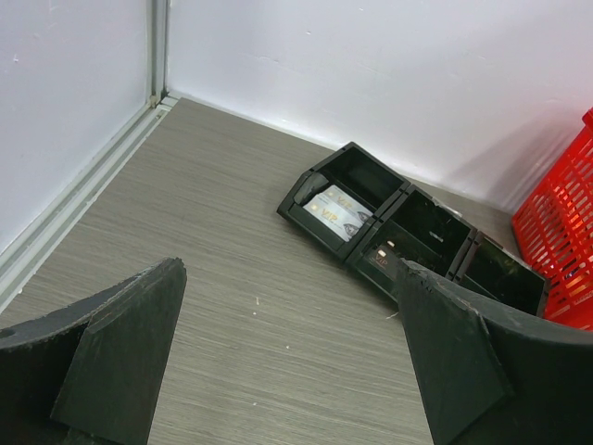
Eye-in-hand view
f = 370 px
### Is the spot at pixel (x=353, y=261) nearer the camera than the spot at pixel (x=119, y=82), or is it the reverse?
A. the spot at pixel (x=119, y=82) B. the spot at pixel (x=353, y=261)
B. the spot at pixel (x=353, y=261)

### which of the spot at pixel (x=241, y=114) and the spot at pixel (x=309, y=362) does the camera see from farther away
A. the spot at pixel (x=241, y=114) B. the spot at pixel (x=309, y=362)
A. the spot at pixel (x=241, y=114)

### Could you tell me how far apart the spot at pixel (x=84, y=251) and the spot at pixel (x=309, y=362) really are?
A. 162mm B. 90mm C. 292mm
C. 292mm

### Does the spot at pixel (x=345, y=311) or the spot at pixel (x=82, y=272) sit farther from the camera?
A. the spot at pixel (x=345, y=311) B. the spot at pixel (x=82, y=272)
A. the spot at pixel (x=345, y=311)

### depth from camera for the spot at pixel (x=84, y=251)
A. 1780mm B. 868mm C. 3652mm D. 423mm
D. 423mm

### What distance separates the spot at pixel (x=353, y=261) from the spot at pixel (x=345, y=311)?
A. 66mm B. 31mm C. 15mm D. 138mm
A. 66mm

